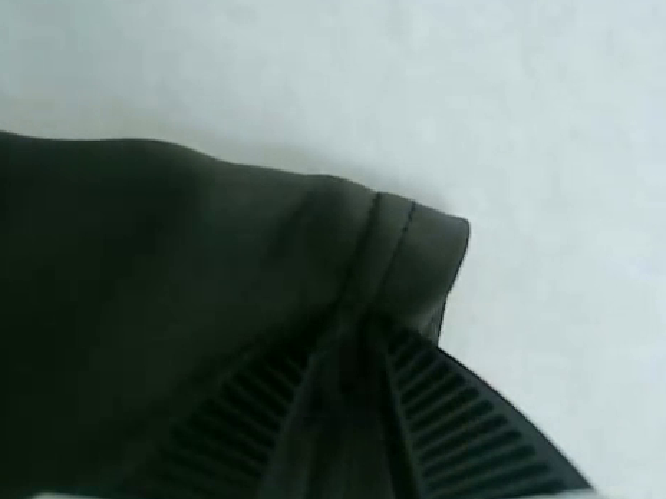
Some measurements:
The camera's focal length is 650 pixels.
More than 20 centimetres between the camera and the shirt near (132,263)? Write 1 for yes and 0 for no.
0

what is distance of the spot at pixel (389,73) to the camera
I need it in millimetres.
126

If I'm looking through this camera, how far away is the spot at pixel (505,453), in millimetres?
90

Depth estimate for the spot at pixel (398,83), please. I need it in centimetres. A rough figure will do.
13

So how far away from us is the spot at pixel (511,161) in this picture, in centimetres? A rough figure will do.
13

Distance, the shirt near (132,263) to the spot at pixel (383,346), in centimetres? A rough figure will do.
5

